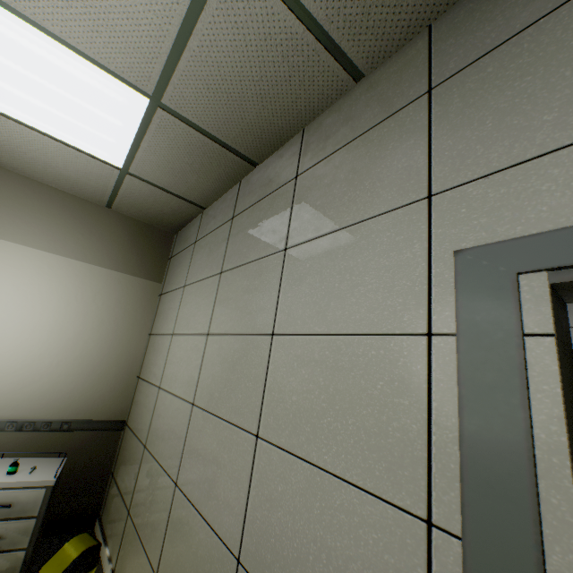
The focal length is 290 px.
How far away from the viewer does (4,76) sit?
180 centimetres

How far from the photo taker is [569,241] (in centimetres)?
67

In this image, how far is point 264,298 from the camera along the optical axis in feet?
5.45

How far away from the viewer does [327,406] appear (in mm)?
1099

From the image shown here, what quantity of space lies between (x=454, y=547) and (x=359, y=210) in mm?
1122

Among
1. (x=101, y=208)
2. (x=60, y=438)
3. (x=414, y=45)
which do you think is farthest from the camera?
(x=101, y=208)

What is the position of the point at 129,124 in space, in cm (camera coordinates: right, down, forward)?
(-112, -115, 204)

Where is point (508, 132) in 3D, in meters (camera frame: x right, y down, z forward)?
(0.67, -0.47, 0.87)

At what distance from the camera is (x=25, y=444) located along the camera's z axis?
8.76ft

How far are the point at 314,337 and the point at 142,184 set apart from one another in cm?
245

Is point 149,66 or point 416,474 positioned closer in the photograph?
point 416,474

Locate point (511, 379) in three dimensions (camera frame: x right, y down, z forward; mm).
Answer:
(536, 221, 682)

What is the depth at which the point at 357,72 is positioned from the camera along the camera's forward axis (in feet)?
4.91

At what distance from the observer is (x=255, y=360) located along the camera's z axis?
1558mm

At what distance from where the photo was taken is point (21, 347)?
2.74 metres

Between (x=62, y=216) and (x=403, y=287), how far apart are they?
11.8 feet

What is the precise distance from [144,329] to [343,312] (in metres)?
3.01

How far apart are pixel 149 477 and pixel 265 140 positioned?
2673mm

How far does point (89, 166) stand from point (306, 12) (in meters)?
2.29

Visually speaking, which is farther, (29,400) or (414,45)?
(29,400)

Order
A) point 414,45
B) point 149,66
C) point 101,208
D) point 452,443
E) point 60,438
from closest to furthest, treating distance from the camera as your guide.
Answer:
point 452,443, point 414,45, point 149,66, point 60,438, point 101,208

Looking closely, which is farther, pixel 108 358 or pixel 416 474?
pixel 108 358

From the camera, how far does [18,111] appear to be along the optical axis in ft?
6.79
